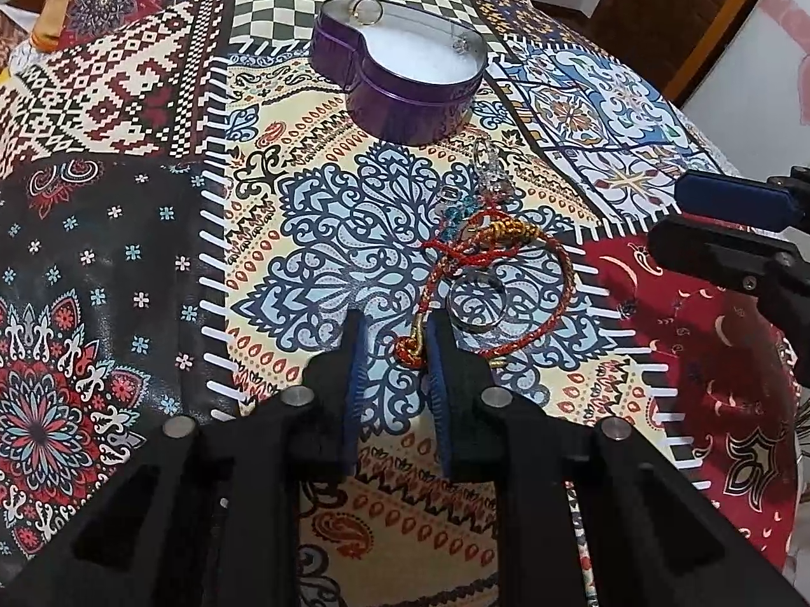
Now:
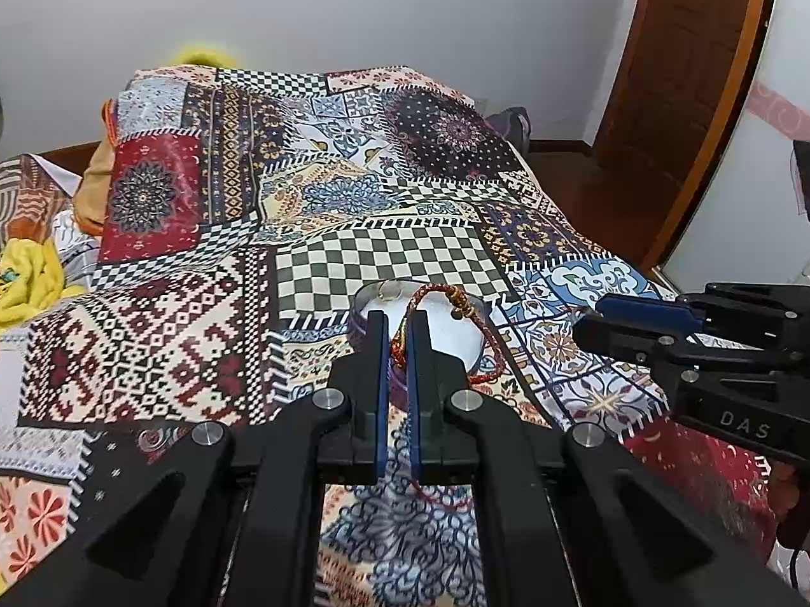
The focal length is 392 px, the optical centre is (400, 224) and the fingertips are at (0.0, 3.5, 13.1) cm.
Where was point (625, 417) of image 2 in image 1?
[655, 198]
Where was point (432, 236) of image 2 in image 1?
out of view
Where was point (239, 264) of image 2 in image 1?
[192, 7]
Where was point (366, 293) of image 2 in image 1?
[336, 4]
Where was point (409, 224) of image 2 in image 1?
out of view
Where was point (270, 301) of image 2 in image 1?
[221, 32]
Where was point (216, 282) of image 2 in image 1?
[162, 21]
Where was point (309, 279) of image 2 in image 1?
[271, 10]
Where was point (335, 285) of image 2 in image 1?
[302, 17]
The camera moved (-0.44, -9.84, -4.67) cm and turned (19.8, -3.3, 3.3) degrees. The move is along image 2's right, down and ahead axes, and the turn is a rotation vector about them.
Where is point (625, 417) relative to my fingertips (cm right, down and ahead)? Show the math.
Match in image 1: (655, 198)
Lens distortion: too large to triangulate
Estimated depth ≈ 22.1 cm
Right of the camera ≈ 16.1 cm
Down from the camera ≈ 13.9 cm
From the fingertips = (right, down, depth) − fingertips = (16.1, 13.9, 22.1) − (0.0, 3.5, 13.1) = (16.1, 10.4, 9.0) cm
If I closed now, would that point be between the fingertips? no
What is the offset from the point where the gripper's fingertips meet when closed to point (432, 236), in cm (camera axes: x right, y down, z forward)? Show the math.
Match in image 1: out of view, so can't triangulate
Estimated depth ≈ 38.4 cm
Right of the camera = (x − centre x) × depth ÷ focal length = (432 − 400) × 38.4 ÷ 392 = 3.1 cm
Down from the camera = (y − centre y) × depth ÷ focal length = (236 − 224) × 38.4 ÷ 392 = 1.2 cm
From the fingertips = (right, down, depth) − fingertips = (3.1, 1.2, 38.4) − (0.0, 3.5, 13.1) = (3.1, -2.3, 25.3) cm
If I closed now, would that point be between the fingertips? no
